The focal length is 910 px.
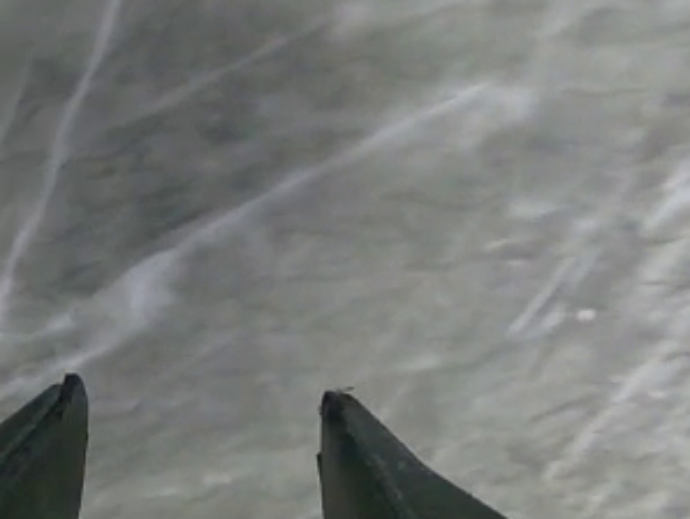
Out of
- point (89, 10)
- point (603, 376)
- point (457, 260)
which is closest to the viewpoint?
point (89, 10)

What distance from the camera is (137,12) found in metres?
0.155

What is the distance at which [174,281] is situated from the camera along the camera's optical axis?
0.185 m

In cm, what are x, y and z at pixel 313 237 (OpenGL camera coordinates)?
(-0.7, 0.5, -19.5)

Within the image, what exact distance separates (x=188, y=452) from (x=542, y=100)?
0.113m

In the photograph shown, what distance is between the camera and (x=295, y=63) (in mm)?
173

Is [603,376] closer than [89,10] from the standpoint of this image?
No

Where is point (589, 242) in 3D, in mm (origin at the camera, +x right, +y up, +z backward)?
(59, 4, -231)

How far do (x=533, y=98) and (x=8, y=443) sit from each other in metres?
0.136

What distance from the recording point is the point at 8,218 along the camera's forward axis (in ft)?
0.533

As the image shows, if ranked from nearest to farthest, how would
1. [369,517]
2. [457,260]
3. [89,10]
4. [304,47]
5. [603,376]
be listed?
[369,517]
[89,10]
[304,47]
[457,260]
[603,376]

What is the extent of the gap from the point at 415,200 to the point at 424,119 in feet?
0.062

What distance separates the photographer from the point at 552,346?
0.807 ft

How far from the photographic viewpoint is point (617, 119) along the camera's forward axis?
0.703ft

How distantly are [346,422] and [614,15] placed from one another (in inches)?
4.67

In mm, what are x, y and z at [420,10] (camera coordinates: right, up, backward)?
(14, 48, -179)

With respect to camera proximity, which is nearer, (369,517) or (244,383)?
(369,517)

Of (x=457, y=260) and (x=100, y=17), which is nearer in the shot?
(x=100, y=17)

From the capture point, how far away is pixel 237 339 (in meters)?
0.200

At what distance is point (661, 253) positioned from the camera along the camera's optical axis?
0.803ft

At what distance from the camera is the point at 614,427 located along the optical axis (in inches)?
10.88

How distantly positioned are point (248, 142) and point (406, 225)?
0.045 meters

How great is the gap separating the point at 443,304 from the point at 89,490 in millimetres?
94
